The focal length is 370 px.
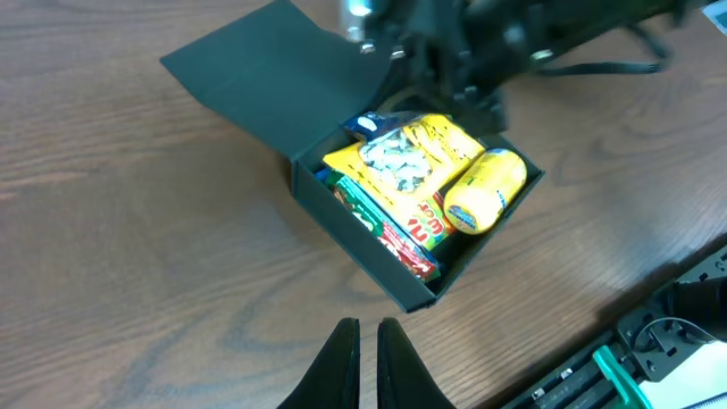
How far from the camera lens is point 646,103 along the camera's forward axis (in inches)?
23.23

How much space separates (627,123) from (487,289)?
14.80 inches

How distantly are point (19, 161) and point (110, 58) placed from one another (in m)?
0.153

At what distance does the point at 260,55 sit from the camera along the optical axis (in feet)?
1.554

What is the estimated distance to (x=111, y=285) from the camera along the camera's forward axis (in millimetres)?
344

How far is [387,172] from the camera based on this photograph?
15.32 inches

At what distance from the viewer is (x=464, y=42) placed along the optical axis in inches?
9.13

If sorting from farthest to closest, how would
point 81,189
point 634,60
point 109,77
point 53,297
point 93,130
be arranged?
1. point 634,60
2. point 109,77
3. point 93,130
4. point 81,189
5. point 53,297

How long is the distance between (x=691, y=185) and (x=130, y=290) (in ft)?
2.425

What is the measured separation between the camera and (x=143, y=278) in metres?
0.352

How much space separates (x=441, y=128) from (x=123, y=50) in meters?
0.394

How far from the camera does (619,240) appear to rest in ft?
1.569

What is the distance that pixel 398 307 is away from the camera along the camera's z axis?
389mm

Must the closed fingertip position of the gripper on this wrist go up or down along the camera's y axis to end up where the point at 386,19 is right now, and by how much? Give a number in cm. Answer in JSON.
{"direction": "up", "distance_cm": 13.5}

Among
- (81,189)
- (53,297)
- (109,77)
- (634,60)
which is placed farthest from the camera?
(634,60)

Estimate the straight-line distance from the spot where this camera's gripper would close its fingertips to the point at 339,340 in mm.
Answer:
18

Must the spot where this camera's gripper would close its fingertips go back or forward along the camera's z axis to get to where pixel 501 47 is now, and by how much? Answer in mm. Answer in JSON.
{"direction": "forward", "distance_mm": 126}

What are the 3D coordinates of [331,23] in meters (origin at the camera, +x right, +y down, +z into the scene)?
(-0.050, -0.258, 0.522)

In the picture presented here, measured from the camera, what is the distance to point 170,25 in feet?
1.536

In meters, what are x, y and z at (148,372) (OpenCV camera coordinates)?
(-0.193, 0.148, 0.324)

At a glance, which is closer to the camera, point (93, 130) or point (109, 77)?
point (93, 130)

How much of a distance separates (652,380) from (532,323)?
0.419 feet

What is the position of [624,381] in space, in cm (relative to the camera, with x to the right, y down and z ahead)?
(25.9, 17.7, 36.6)

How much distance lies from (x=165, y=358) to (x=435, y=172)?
322 mm

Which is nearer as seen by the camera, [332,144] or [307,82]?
[332,144]

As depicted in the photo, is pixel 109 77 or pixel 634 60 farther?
pixel 634 60

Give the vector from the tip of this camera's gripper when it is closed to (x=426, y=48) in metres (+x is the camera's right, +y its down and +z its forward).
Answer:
(0.040, -0.135, 0.144)
